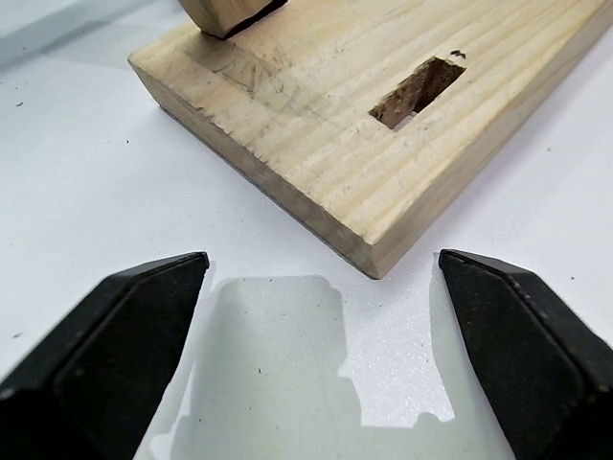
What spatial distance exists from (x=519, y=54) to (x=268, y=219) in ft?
0.375

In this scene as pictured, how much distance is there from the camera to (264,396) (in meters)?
0.092

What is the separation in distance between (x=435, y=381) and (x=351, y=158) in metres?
0.074

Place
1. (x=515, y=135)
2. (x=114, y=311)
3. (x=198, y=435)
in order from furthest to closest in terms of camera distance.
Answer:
(x=515, y=135)
(x=198, y=435)
(x=114, y=311)

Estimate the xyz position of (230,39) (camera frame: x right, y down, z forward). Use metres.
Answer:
(-0.041, -0.095, 0.135)

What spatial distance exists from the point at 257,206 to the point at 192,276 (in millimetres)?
45

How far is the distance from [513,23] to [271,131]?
0.109 meters

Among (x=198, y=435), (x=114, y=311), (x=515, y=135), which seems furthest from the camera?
(x=515, y=135)

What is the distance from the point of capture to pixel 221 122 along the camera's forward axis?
0.112m

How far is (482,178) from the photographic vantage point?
11.7 centimetres

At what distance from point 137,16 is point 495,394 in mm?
302

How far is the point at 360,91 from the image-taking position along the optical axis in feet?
0.357

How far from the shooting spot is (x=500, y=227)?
0.353 ft

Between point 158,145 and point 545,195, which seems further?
point 158,145

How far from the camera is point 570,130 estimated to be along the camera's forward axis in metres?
0.122

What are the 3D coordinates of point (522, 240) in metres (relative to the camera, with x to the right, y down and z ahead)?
(0.074, -0.001, 0.105)

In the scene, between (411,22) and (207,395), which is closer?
(207,395)

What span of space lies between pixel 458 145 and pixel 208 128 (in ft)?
0.318

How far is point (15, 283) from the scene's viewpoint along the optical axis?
12.1 cm

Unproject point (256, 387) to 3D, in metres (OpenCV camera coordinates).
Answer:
(-0.020, 0.046, 0.093)

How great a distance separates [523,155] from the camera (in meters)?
0.120

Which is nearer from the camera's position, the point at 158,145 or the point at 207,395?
the point at 207,395

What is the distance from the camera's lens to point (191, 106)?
0.120 m
